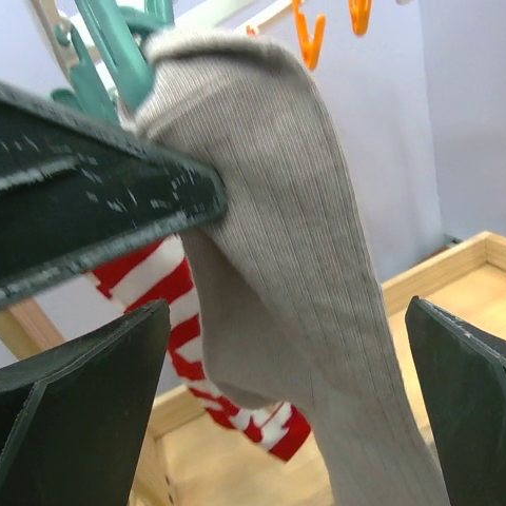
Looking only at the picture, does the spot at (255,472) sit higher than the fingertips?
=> No.
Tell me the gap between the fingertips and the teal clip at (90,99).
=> The teal clip at (90,99) is 15.6cm away.
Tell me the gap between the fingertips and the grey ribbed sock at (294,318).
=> The grey ribbed sock at (294,318) is 2.3cm away.
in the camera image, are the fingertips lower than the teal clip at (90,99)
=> Yes.
